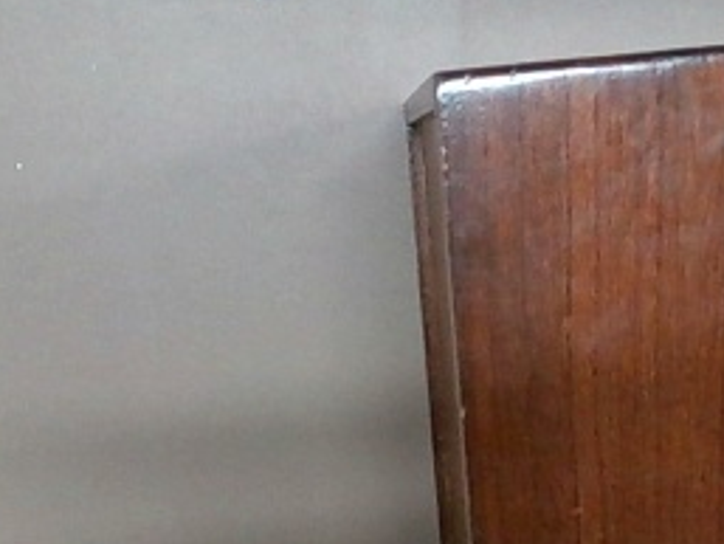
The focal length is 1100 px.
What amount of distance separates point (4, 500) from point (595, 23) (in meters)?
0.40

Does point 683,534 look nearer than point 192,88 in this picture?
Yes

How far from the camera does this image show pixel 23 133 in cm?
56.1

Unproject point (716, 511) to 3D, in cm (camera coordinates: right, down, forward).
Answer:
(12.2, 8.3, 37.5)

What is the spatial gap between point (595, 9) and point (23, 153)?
0.30 meters

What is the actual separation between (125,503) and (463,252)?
11.91 inches

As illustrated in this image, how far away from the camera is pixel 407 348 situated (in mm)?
578

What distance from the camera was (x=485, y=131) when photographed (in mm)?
360

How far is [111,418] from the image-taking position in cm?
57.8

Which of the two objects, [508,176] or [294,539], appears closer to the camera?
[508,176]

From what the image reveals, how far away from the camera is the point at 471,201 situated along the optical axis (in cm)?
36.2

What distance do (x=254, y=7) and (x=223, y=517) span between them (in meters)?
0.27

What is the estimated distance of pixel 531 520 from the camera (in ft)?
1.23

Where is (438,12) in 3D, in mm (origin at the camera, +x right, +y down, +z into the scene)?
(38, -130, 561)

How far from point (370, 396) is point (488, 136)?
0.25 m

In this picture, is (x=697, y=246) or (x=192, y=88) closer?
(x=697, y=246)

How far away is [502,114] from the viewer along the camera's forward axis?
1.180 ft

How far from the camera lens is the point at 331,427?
0.58m

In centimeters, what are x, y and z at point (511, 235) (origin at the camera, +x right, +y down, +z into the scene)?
(4.9, -1.2, 36.3)

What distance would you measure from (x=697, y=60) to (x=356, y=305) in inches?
10.11

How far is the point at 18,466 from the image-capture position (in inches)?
22.78
